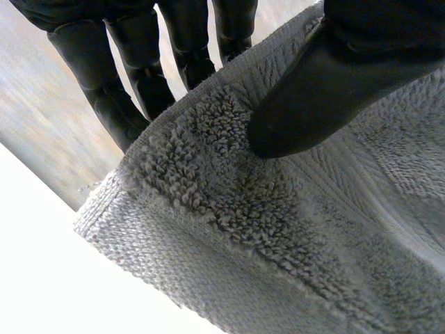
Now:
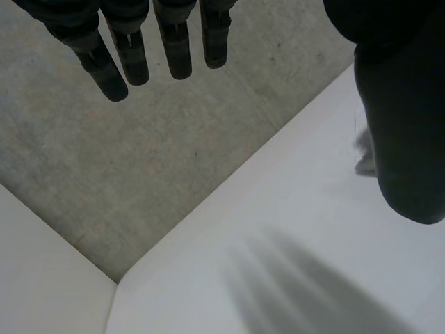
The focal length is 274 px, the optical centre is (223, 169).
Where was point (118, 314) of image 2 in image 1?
out of view
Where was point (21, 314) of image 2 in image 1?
out of view
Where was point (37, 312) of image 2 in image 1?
out of view
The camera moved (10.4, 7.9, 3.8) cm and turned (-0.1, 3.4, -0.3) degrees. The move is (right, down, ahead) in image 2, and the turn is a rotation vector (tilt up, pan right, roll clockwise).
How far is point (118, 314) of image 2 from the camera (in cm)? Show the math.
Match in image 1: out of view, so can't triangulate
Depth ≈ 50.0 cm
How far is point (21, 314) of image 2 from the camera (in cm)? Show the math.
Match in image 1: out of view, so can't triangulate
Depth ≈ 39.3 cm
